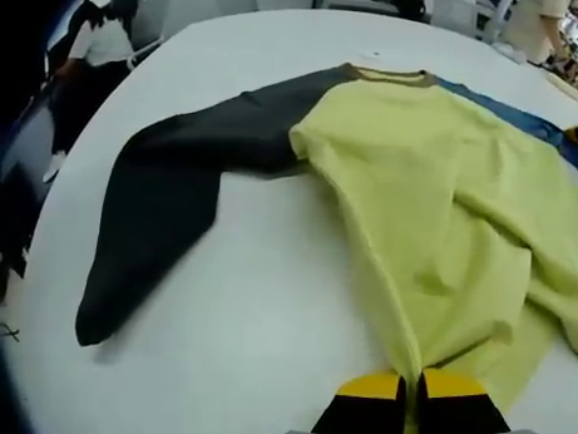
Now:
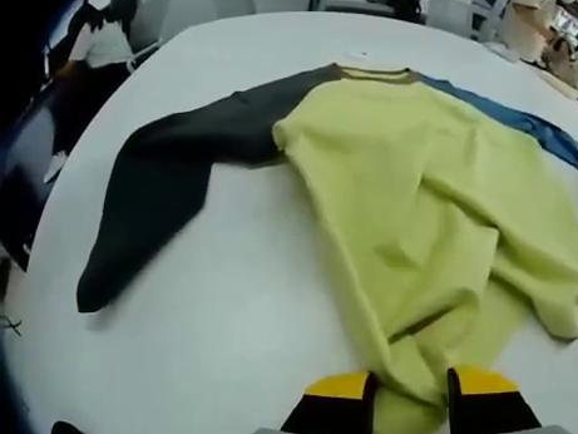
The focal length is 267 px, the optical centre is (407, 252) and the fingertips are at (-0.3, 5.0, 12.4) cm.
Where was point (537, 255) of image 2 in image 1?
[566, 274]
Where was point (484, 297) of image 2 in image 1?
[518, 323]
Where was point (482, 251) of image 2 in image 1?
[517, 275]
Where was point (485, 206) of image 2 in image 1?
[519, 225]
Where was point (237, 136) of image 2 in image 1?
[249, 141]
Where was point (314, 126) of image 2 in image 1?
[334, 131]
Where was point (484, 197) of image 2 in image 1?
[517, 215]
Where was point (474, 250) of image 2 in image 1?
[509, 273]
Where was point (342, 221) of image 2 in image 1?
[374, 242]
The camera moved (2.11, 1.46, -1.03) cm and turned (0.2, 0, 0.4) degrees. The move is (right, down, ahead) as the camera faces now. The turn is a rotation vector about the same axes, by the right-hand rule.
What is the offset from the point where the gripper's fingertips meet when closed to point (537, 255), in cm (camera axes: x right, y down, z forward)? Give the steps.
Same point in image 1: (566, 274)
Lens distortion: too large to triangulate
Depth by eye ~ 18.4 cm
Right of the camera ~ 9.8 cm
Down from the camera ~ 0.2 cm
Offset = (right, down, depth) - fingertips = (9.8, 0.2, 18.4) - (-0.3, 5.0, 12.4) = (10.1, -4.8, 6.0) cm
Would closing now pinch that exact spot? no
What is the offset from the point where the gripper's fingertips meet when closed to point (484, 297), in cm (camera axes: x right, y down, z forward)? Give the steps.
Same point in image 1: (518, 323)
Lens distortion: too large to triangulate
Depth by eye ~ 16.8 cm
Right of the camera ~ 5.1 cm
Down from the camera ~ 3.0 cm
Offset = (right, down, depth) - fingertips = (5.1, 3.0, 16.8) - (-0.3, 5.0, 12.4) = (5.4, -2.0, 4.4) cm
Would closing now pinch that exact spot? no
